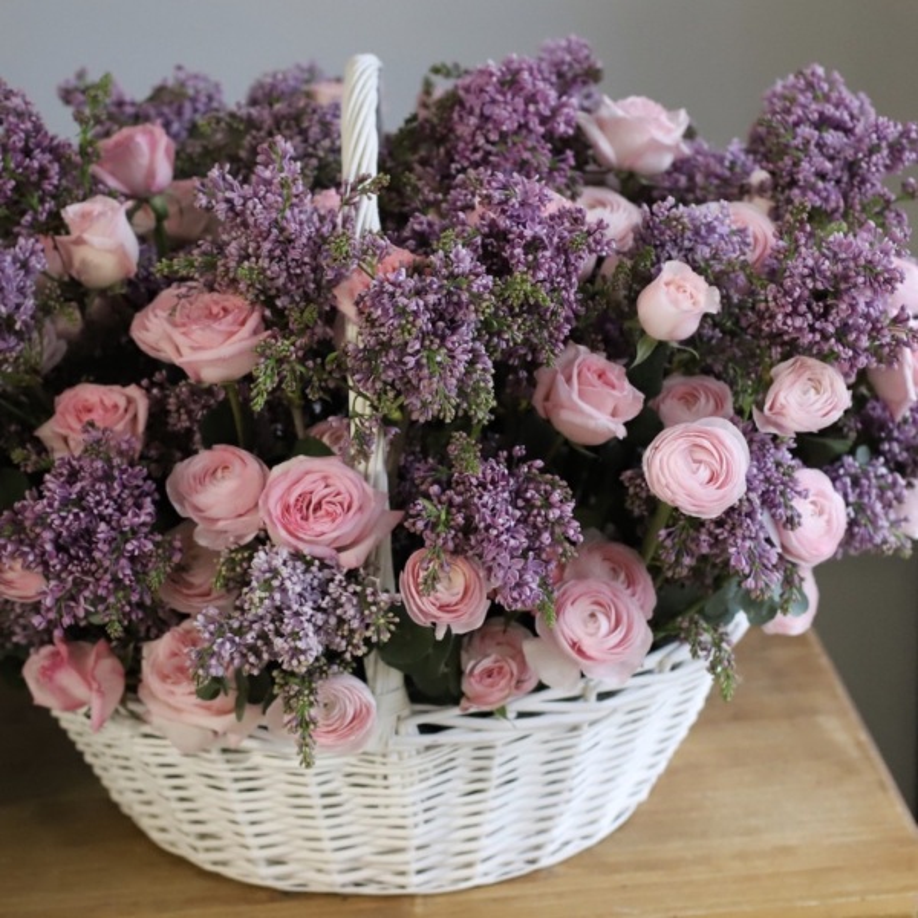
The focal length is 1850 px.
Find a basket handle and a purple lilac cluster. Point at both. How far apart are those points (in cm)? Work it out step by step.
Basket handle: at (372, 470), depth ~ 110.0 cm
Purple lilac cluster: at (292, 618), depth ~ 104.2 cm
Offset across the image ~ 9.3 cm
Depth offset = 110.0 - 104.2 = 5.8 cm
Distance = sqrt(offset across the image**2 + depth offset**2) = sqrt(9.3**2 + 5.8**2) = 11.0 cm
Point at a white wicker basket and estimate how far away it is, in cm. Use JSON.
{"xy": [416, 753], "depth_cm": 118.1}
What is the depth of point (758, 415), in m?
1.122
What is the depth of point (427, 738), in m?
1.166
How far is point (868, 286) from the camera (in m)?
1.078
